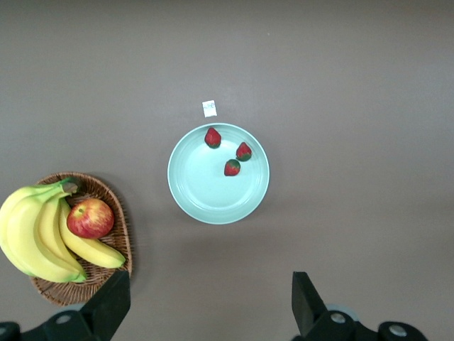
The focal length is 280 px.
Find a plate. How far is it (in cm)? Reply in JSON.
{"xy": [215, 198], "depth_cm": 55.7}
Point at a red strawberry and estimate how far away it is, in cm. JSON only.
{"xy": [232, 167], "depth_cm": 52.7}
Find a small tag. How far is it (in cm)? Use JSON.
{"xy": [208, 106], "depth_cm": 54.5}
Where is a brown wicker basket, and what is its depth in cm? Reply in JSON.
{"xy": [62, 294], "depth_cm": 55.0}
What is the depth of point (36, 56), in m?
0.53
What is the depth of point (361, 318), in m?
0.59
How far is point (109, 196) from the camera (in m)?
0.53
